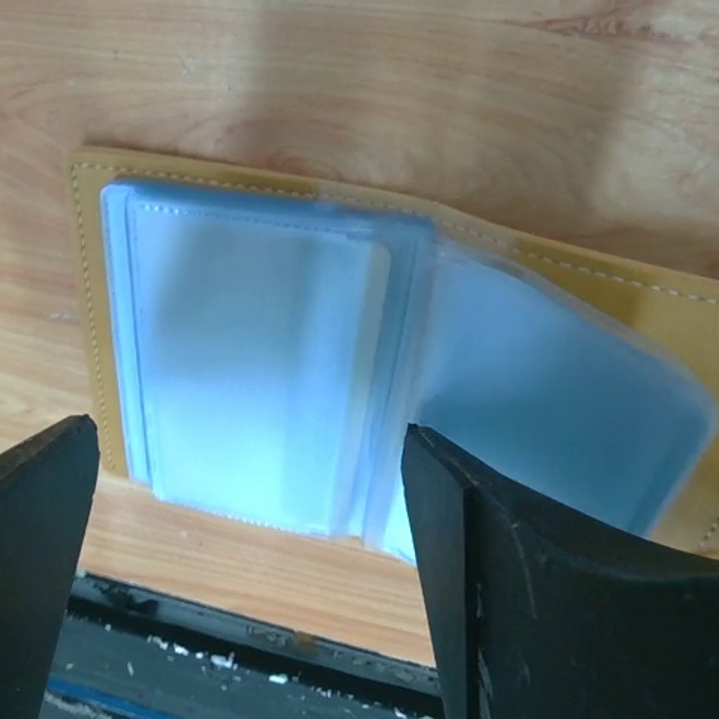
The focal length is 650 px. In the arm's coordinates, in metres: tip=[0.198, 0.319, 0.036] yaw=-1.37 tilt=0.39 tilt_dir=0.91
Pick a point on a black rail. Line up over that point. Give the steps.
Black rail: pixel (213, 629)
Spot straight below the gripper: (259, 405)
Gap right in the picture ≈ -0.029 m
Gap up in the picture ≈ -0.138 m
Picture right, in the arm's axes = (cos(yaw), sin(yaw)) = (cos(-1.37), sin(-1.37)) = (0.199, -0.980)
Picture up, in the arm's axes = (-sin(yaw), cos(yaw)) = (0.980, 0.199)
Move = gap right · picture right + gap up · picture up = -0.029 · (0.199, -0.980) + (-0.138) · (0.980, 0.199) = (-0.141, 0.001) m
Goal = tip + move = (0.198, 0.319) + (-0.141, 0.001) = (0.057, 0.320) m
Distance to move = √((-0.141)² + 0.001²) = 0.141 m
Already lined up (within 0.02 m)? 0.141 ≥ 0.02, so no
